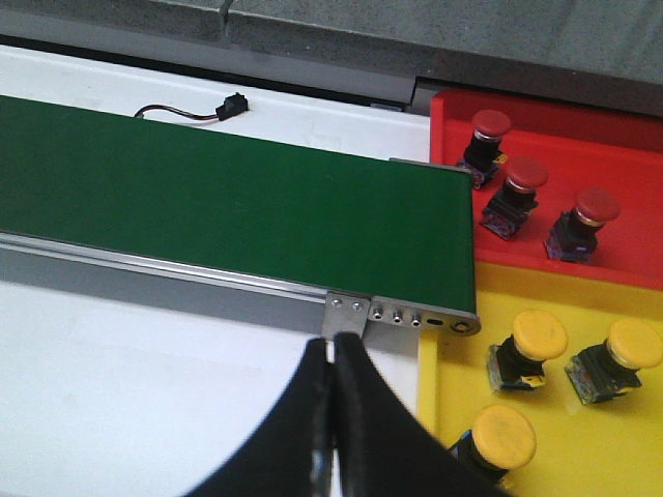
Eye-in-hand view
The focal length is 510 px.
> In pixel coordinates where y counts downward from the top row, which of the red button at pixel (493, 123) or the yellow button at pixel (502, 434) has the smaller y value?
(A) the yellow button
(B) the red button
(B) the red button
> Suppose a robot must pull the yellow tray at pixel (599, 449), not push it, so it ends up further off-centre in the image. Which side of the yellow tray at pixel (599, 449) should the gripper hold, right or left?
(A) left
(B) right
(B) right
